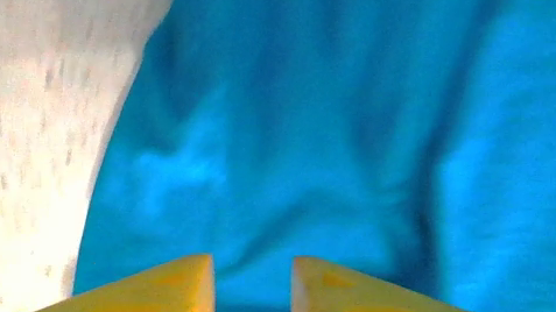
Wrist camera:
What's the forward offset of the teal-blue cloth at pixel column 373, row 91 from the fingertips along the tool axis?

8.6 centimetres

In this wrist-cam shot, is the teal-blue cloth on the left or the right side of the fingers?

right

